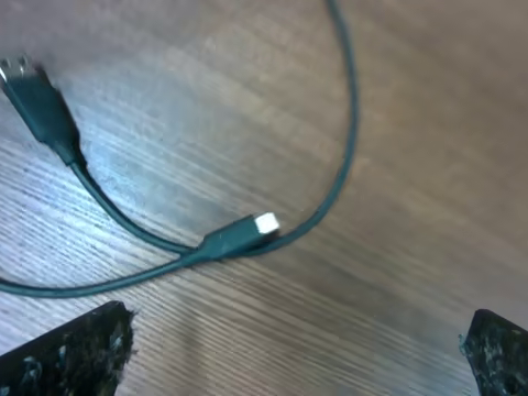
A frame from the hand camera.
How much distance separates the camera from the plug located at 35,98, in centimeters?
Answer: Roughly 14.3 centimeters
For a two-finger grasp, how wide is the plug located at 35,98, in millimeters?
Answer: Roughly 17 millimeters
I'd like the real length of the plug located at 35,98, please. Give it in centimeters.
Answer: Roughly 5.3 centimeters
